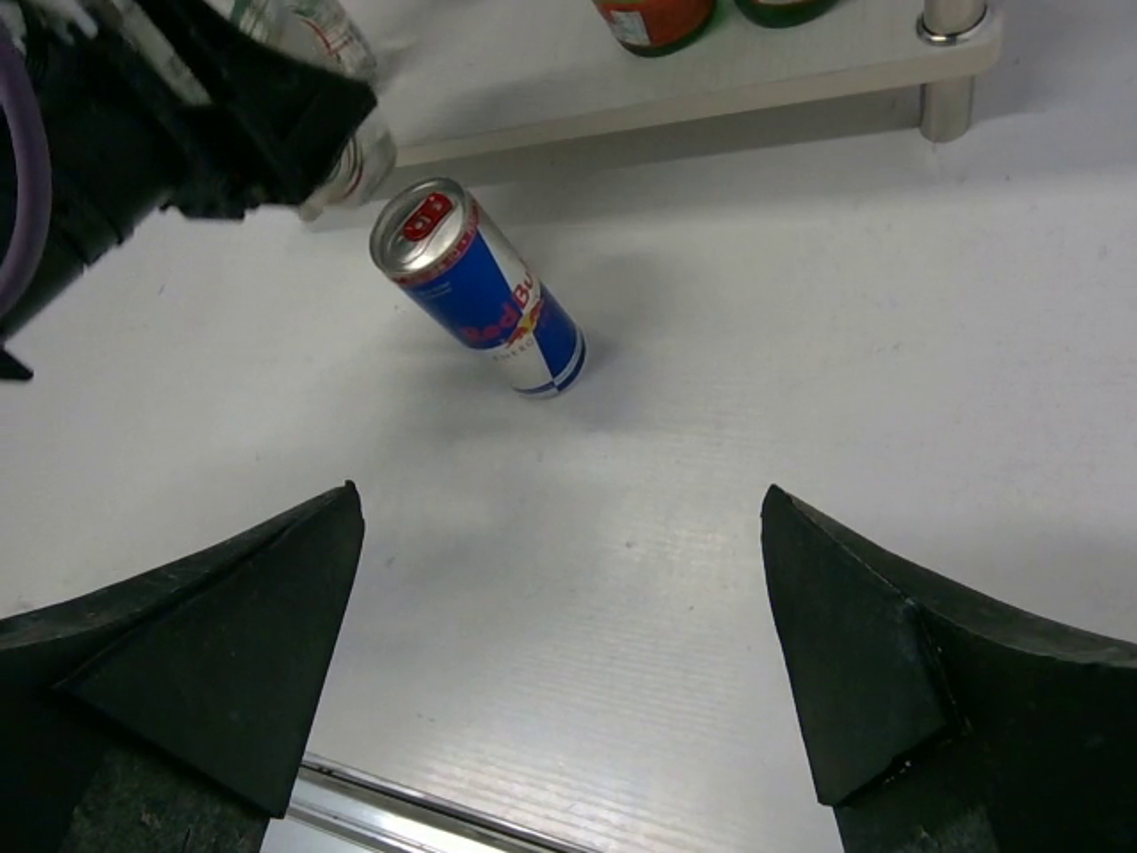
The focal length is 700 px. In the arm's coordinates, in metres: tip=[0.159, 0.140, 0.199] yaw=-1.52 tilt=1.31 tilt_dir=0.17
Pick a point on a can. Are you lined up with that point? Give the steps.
Can: pixel (436, 244)
Going straight down, the gripper lands at: (749, 622)
Gap right in the image: about -0.094 m
Gap up in the image: about 0.145 m
Image right, in the arm's axes = (cos(yaw), sin(yaw)) = (cos(-1.52), sin(-1.52)) = (0.051, -0.999)
Image up, in the arm's axes = (-sin(yaw), cos(yaw)) = (0.999, 0.051)
Move = gap right * image right + gap up * image up = -0.094 * (0.051, -0.999) + 0.145 * (0.999, 0.051) = (0.140, 0.101) m
Goal = tip + move = (0.159, 0.140) + (0.140, 0.101) = (0.299, 0.241) m
Distance to move = sqrt(0.140^2 + 0.101^2) = 0.173 m
Lined up (within 0.02 m)? 0.173 >= 0.02, so no
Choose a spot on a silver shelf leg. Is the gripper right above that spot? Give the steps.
Silver shelf leg: pixel (956, 98)
Going straight down, the gripper lands at: (749, 622)
Gap right in the image: about 0.128 m
Gap up in the image: about 0.243 m
Image right, in the arm's axes = (cos(yaw), sin(yaw)) = (cos(-1.52), sin(-1.52)) = (0.051, -0.999)
Image up, in the arm's axes = (-sin(yaw), cos(yaw)) = (0.999, 0.051)
Move = gap right * image right + gap up * image up = 0.128 * (0.051, -0.999) + 0.243 * (0.999, 0.051) = (0.249, -0.115) m
Goal = tip + move = (0.159, 0.140) + (0.249, -0.115) = (0.408, 0.025) m
Distance to move = sqrt(0.249^2 + (-0.115)^2) = 0.274 m
Lined up (within 0.02 m)? 0.274 >= 0.02, so no
